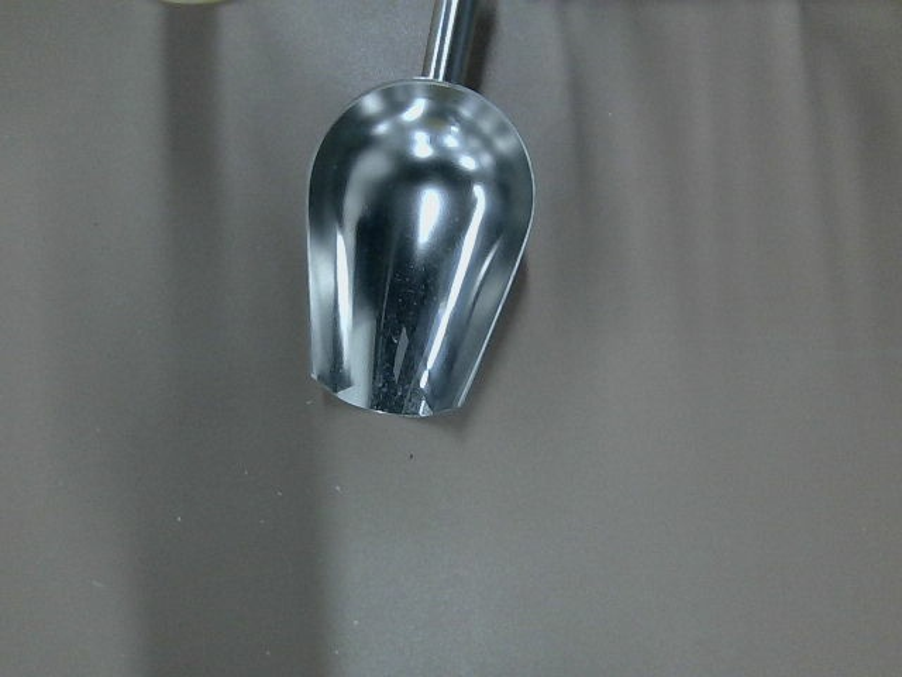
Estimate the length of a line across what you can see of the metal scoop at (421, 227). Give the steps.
True span ~ 14.5 cm
Edges: (421, 78), (421, 415)
Apparent span = 415 - 78 = 337 px
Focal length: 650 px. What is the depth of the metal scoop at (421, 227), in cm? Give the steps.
Distance from the camera = focal length * true span / apparent span = 650 * 14.5 / 337 = 28.0 cm
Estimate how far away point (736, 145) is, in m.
0.326
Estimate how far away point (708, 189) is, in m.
0.324
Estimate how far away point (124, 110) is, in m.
0.313
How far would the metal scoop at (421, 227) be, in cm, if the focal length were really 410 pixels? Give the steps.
Distance from the camera = focal length * true span / apparent span = 410 * 14.5 / 337 = 17.6 cm
